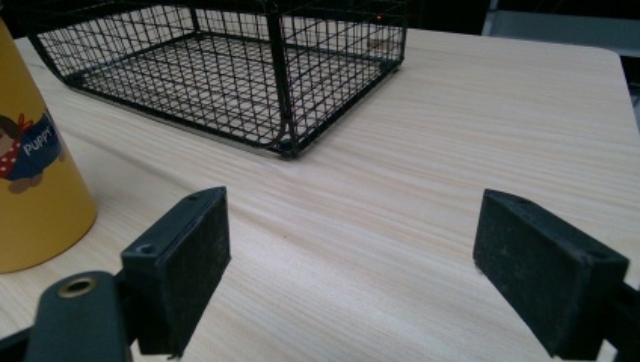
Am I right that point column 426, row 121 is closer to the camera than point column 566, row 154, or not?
No
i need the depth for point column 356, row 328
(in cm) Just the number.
13.6
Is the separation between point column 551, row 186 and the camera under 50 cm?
Yes
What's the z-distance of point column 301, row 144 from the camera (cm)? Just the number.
23.0
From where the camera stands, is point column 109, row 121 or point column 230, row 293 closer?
point column 230, row 293
